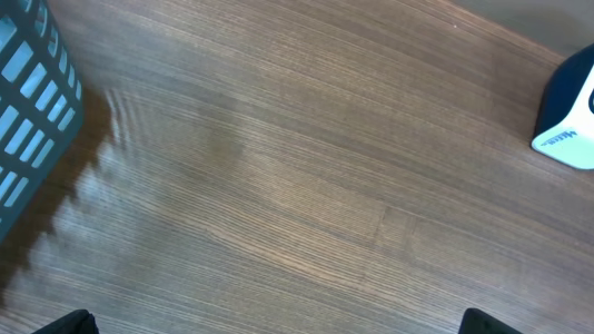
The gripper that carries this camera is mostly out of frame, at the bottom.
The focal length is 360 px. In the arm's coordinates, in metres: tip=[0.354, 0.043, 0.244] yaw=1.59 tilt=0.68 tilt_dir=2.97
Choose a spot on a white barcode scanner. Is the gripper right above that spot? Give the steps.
White barcode scanner: pixel (585, 118)
Spot straight below the gripper: (235, 290)
Gap right in the picture ≈ 0.351 m
Gap up in the picture ≈ 0.177 m
Picture right, in the arm's axes = (cos(yaw), sin(yaw)) = (cos(1.59), sin(1.59)) = (-0.019, 1.000)
Picture up, in the arm's axes = (-sin(yaw), cos(yaw)) = (-1.000, -0.019)
Move = gap right × picture right + gap up × picture up = 0.351 × (-0.019, 1.000) + 0.177 × (-1.000, -0.019) = (-0.184, 0.348) m
Target = tip + move = (0.354, 0.043) + (-0.184, 0.348) = (0.170, 0.391) m
Length of the move = √((-0.184)² + 0.348²) = 0.394 m
Lined up (within 0.02 m)? 0.394 ≥ 0.02, so no
